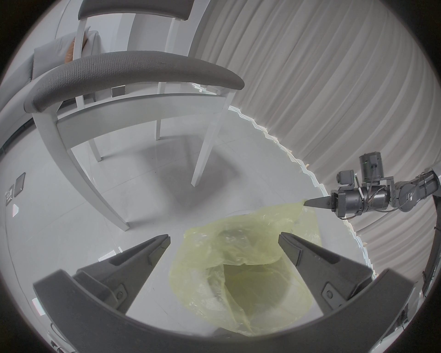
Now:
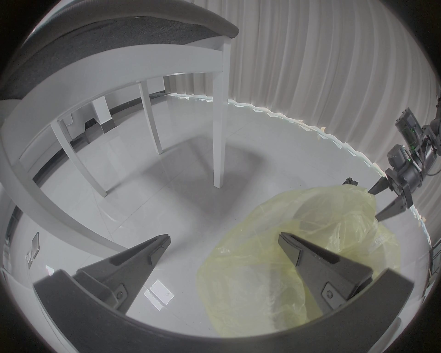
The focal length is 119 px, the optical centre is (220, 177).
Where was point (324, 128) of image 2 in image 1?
[308, 165]
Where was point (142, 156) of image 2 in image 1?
[141, 136]
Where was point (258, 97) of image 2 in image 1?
[262, 117]
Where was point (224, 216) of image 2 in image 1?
[190, 209]
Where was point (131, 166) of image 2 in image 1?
[128, 142]
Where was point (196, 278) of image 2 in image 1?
hidden
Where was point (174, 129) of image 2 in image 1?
[176, 120]
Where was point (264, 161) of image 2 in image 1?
[239, 176]
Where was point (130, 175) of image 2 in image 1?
[126, 150]
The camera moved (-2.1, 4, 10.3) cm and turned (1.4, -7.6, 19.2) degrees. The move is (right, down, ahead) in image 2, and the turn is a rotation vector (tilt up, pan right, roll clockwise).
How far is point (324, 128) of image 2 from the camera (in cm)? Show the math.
In image 1: (308, 165)
Lens distortion: too large to triangulate
Estimated depth ≈ 86.9 cm
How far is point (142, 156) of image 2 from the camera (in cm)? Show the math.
In image 1: (141, 136)
Lens distortion: too large to triangulate
Estimated depth ≈ 55.2 cm
